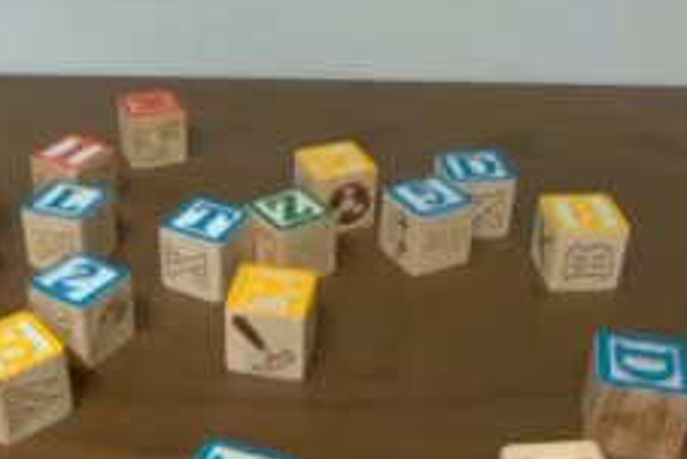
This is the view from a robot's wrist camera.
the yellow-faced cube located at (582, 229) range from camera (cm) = 40.8
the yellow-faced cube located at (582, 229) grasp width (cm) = 3.8
